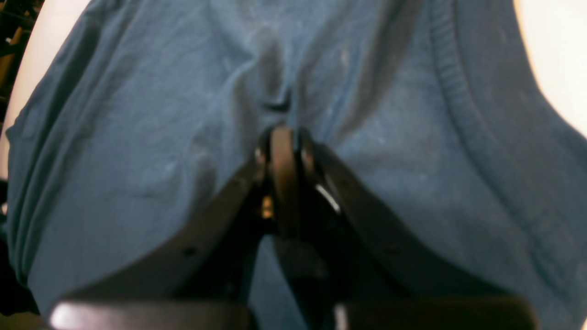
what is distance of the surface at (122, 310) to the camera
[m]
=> Depth: 0.037 m.
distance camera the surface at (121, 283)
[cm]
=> Around 4.9 cm.
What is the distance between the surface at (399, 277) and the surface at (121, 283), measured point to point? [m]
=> It's about 0.055 m.
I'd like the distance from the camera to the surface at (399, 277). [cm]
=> Roughly 5.0 cm from the viewpoint.
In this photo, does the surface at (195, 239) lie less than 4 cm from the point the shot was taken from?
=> No
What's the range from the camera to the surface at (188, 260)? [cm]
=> Close to 5.4 cm.
